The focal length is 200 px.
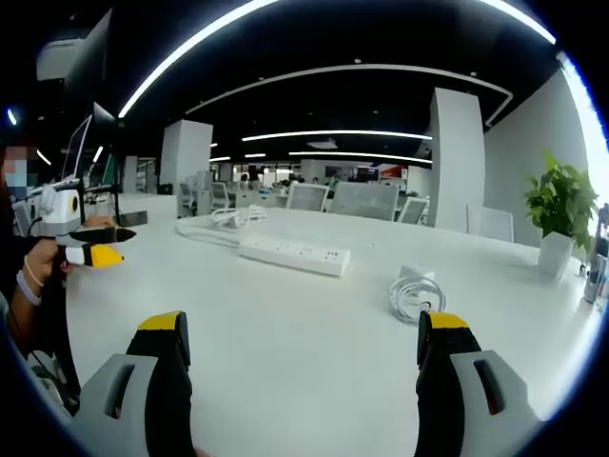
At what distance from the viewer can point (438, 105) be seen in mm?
1848

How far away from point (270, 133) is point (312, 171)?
1.394m

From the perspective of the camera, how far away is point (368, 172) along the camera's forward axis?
437.8cm

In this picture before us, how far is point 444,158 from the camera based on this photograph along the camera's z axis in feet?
6.431

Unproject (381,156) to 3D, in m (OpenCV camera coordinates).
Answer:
(1.817, -1.643, 4.215)

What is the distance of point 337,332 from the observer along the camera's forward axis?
188mm

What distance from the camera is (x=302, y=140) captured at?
442.8cm

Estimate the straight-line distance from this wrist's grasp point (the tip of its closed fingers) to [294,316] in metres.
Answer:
0.099

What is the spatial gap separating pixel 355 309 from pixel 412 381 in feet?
0.403

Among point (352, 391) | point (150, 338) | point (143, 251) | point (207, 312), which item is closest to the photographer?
point (150, 338)

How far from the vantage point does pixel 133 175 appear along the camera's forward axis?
155.75 inches

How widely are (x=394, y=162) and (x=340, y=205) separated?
3633 mm

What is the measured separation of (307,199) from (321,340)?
6.168 ft

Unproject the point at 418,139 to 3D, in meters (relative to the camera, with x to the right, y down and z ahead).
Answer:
(2.657, -2.026, 3.762)

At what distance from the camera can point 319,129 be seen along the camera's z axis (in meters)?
4.232

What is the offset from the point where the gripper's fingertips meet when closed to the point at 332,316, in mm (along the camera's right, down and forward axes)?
(23, 48, 88)

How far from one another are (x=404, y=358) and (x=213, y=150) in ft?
18.553

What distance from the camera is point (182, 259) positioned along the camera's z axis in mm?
339

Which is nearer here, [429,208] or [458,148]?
[458,148]

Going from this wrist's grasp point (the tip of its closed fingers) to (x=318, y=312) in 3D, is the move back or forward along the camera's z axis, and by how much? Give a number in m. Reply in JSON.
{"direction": "forward", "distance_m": 0.097}

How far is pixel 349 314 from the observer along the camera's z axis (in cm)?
22.1

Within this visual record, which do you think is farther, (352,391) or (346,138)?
(346,138)

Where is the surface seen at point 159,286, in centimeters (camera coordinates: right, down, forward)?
(-21.0, 8.6, 23.2)

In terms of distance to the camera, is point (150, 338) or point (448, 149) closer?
point (150, 338)

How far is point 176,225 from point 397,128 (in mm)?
4438

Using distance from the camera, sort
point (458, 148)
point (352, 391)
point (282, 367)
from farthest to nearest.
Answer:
1. point (458, 148)
2. point (282, 367)
3. point (352, 391)

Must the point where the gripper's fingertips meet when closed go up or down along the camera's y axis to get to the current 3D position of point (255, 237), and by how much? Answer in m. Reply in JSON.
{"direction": "up", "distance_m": 0.035}
